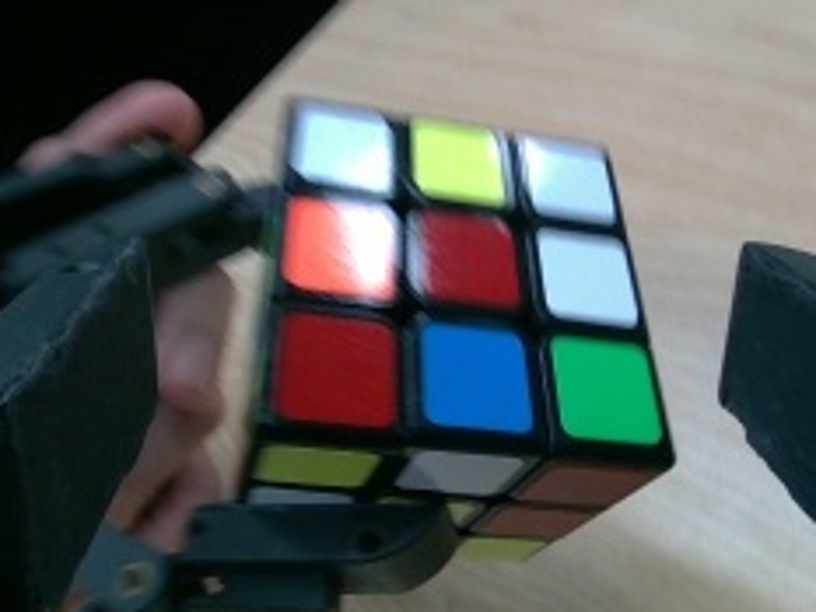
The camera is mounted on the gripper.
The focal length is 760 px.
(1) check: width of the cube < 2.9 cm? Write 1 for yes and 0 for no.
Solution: 0
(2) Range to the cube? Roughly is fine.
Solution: around 12 cm
